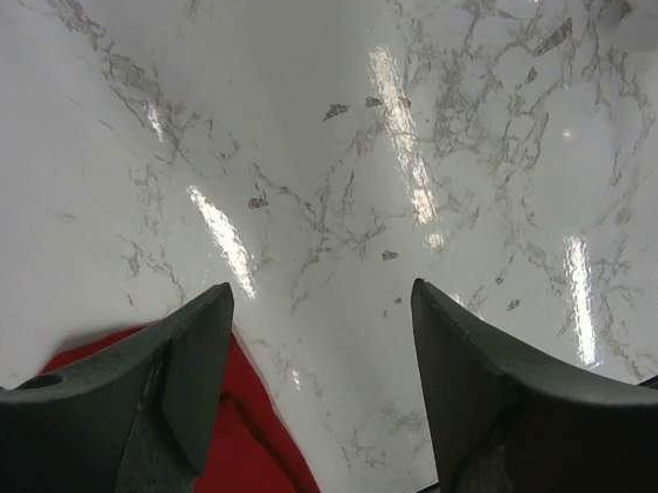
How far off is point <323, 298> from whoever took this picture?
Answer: 27.8 cm
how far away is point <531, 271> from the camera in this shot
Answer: 30.9 cm
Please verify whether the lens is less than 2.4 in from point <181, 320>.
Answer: no
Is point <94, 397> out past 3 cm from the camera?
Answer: yes
